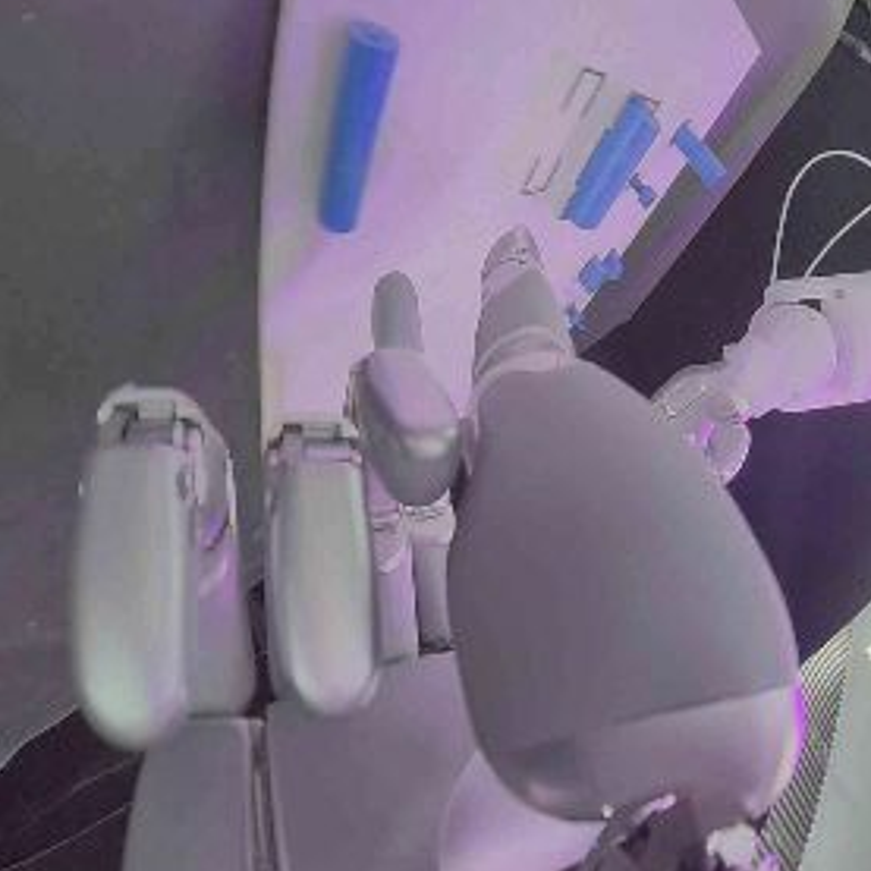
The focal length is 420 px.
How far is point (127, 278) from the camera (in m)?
0.093
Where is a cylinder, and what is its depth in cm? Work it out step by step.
Position in the image: (360, 124)
Opposite edges: (334, 231), (375, 28)
Size in the image = √((375 - 334)² + (231 - 28)²) = 207 px
Physical size ≈ 4.7 cm
Distance = focal length × physical size / size in the image = 420 × 4.7 / 207 = 9.5 cm
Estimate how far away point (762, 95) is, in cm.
37.0
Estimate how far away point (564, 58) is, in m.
0.147
